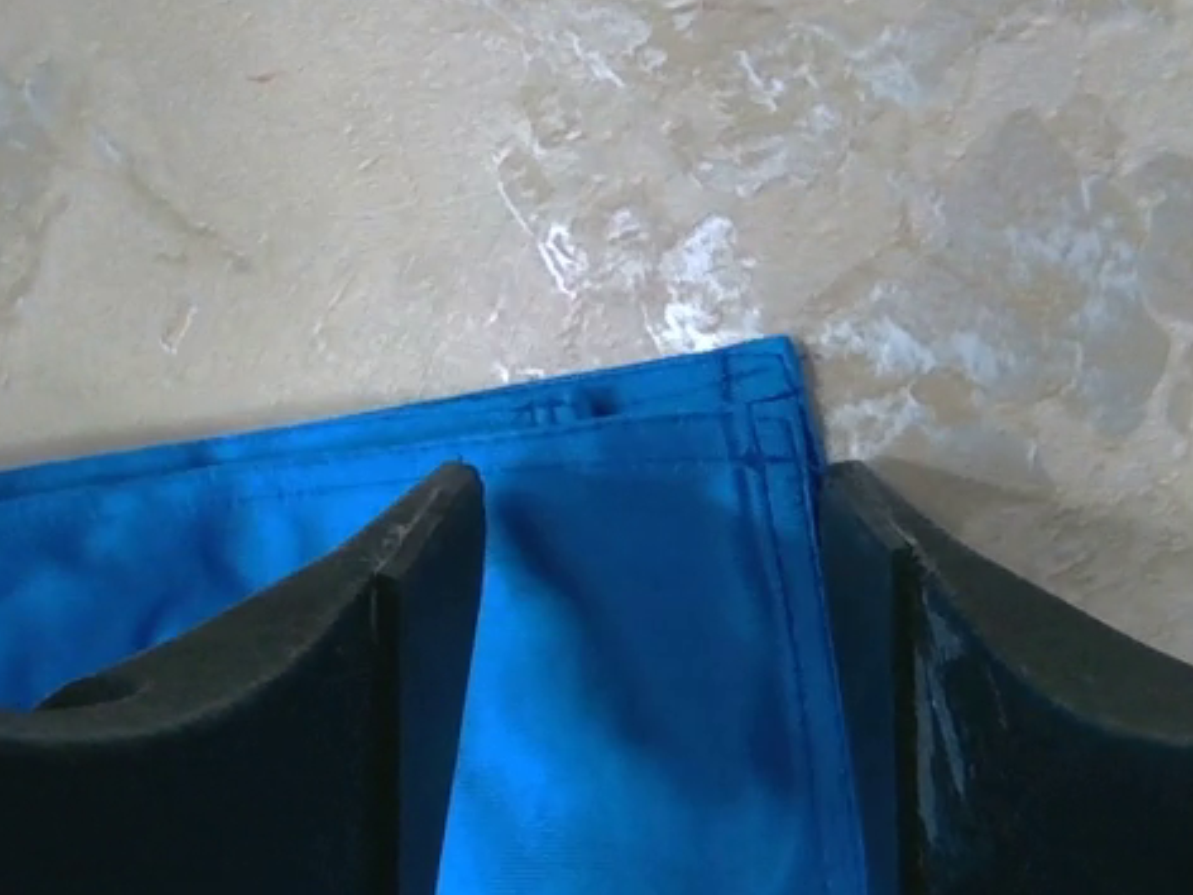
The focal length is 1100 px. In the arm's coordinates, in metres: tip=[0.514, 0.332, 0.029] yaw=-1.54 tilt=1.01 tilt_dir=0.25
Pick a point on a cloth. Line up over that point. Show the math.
Cloth: pixel (653, 807)
Spot straight below the gripper: (670, 482)
Error right in the image: about -0.003 m
Error up in the image: about -0.046 m
Image right, in the arm's axes = (cos(yaw), sin(yaw)) = (cos(-1.54), sin(-1.54)) = (0.031, -1.000)
Image up, in the arm's axes = (-sin(yaw), cos(yaw)) = (1.000, 0.031)
Move = error right * image right + error up * image up = -0.003 * (0.031, -1.000) + (-0.046) * (1.000, 0.031) = (-0.046, 0.002) m
Goal = tip + move = (0.514, 0.332) + (-0.046, 0.002) = (0.468, 0.334) m
Length of the move = sqrt((-0.046)^2 + 0.002^2) = 0.046 m
Lined up before the move (within 0.02 m)? 0.046 >= 0.02, so no
